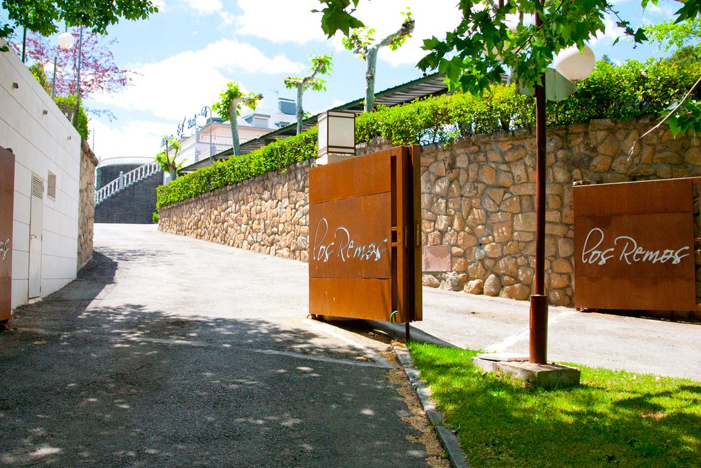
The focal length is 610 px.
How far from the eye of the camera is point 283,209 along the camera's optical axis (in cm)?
1922

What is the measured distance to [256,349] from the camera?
7.48 m

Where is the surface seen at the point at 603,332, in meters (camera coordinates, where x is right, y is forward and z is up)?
(3.83, 9.53, -1.50)

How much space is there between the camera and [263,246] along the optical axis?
803 inches

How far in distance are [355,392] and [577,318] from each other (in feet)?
20.2

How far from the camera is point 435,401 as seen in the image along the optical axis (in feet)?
18.1

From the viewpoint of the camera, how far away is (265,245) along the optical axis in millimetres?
20329

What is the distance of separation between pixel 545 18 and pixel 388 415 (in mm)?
3736

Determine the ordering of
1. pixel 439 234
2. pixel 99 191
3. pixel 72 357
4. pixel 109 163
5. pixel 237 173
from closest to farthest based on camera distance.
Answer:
1. pixel 72 357
2. pixel 439 234
3. pixel 237 173
4. pixel 99 191
5. pixel 109 163

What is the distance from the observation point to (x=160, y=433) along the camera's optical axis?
4524mm

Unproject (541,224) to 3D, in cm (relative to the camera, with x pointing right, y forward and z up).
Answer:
(176, 575, 9)

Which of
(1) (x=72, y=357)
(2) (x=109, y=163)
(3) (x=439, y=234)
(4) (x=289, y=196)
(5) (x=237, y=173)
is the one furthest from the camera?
(2) (x=109, y=163)

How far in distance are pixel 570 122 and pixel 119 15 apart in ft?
27.5

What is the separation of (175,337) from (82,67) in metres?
18.4

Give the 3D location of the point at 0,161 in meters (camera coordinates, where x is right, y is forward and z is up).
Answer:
(-4.53, 7.62, 0.93)

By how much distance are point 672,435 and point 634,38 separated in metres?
3.31

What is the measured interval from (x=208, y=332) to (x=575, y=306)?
6898mm

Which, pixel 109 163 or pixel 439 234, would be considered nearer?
pixel 439 234

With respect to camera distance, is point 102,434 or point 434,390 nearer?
point 102,434

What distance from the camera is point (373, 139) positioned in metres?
15.6

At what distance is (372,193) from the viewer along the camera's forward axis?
8533 mm

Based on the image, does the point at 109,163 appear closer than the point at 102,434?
No

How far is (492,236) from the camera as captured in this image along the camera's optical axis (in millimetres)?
12745
